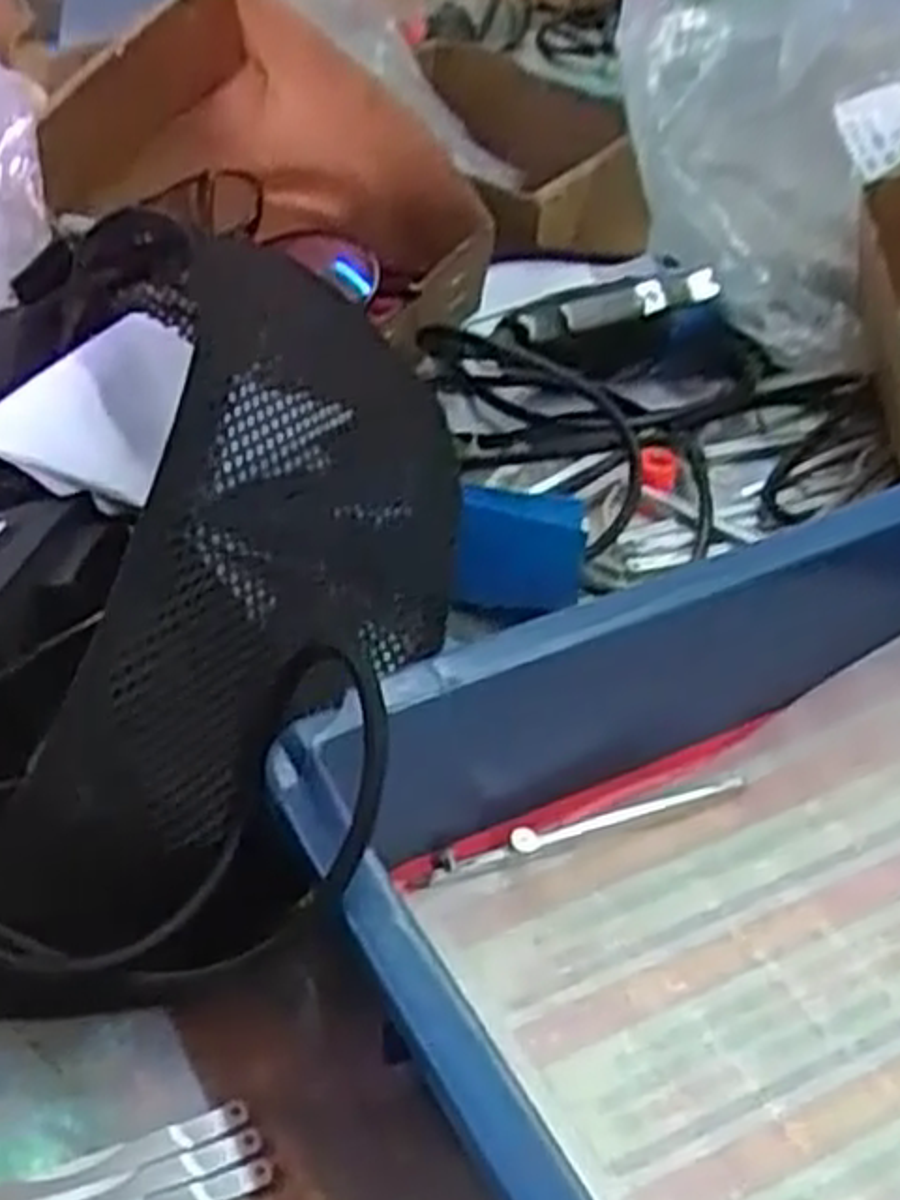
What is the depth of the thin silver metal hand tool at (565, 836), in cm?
38.3
